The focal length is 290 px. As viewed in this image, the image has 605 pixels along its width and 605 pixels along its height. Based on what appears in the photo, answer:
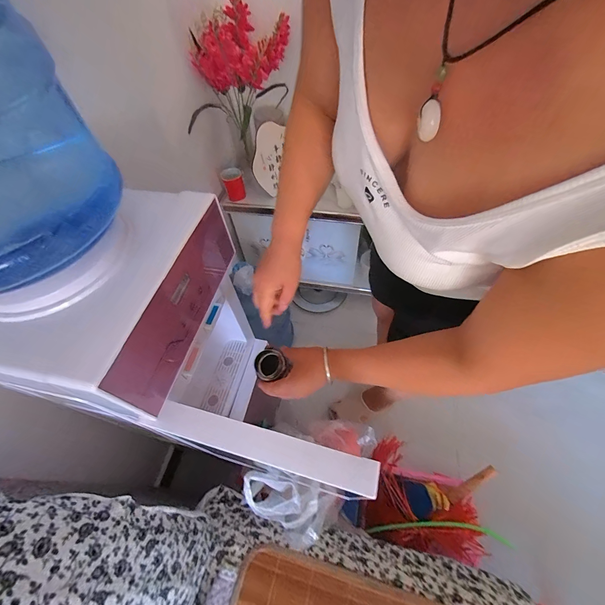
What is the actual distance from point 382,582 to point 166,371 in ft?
1.91

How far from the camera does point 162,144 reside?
2.920 ft

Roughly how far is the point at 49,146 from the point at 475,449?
1345 millimetres

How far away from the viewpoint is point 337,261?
1247 millimetres

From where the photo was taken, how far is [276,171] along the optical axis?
3.393ft

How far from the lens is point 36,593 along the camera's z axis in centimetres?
32.0

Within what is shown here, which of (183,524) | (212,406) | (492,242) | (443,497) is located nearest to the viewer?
(492,242)

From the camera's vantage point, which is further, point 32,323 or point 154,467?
point 154,467

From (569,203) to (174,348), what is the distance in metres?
0.40

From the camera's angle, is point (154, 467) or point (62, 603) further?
point (154, 467)

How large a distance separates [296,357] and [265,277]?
0.14 metres

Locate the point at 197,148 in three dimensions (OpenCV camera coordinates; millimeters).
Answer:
(-369, -541, 1010)

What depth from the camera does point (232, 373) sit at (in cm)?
72.1

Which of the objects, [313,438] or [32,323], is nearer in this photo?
[32,323]

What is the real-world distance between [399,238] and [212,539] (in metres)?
0.68

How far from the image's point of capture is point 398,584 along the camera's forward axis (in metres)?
0.55

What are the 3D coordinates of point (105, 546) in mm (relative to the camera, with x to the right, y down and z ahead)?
(-263, 326, 384)

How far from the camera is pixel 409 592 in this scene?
0.54m

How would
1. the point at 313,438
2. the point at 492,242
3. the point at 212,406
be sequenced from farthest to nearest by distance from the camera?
the point at 313,438 > the point at 212,406 > the point at 492,242

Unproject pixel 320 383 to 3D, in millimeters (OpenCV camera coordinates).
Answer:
(28, 128, 454)

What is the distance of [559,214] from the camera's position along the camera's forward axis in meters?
0.16

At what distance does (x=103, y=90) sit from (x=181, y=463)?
45.08 inches

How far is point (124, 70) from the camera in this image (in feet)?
2.38
